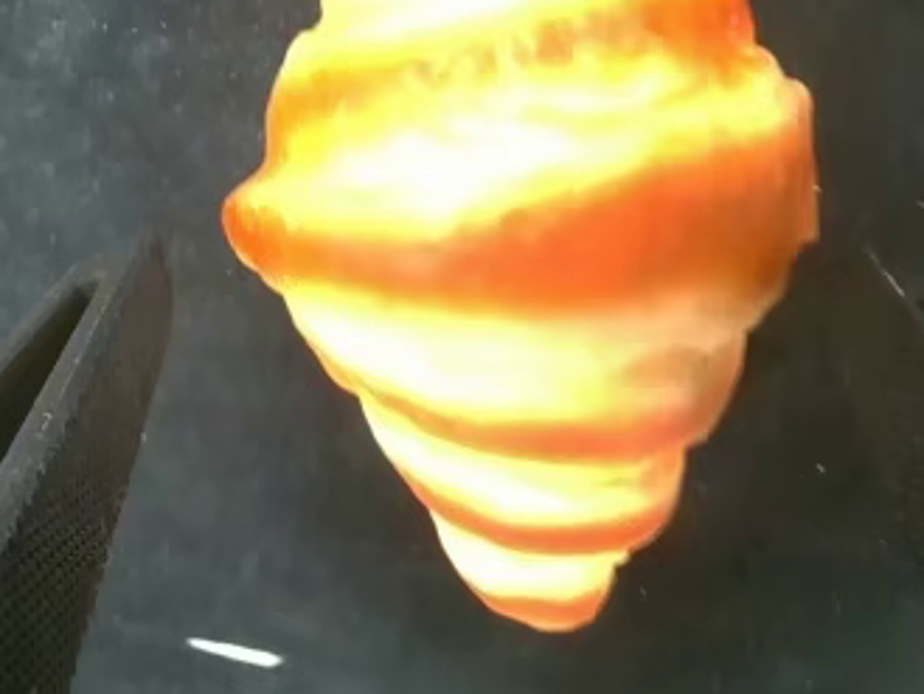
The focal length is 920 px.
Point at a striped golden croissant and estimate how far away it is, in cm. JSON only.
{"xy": [523, 214], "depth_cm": 10.9}
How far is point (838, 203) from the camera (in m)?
0.15
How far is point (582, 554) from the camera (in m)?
0.15
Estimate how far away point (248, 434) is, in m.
0.18
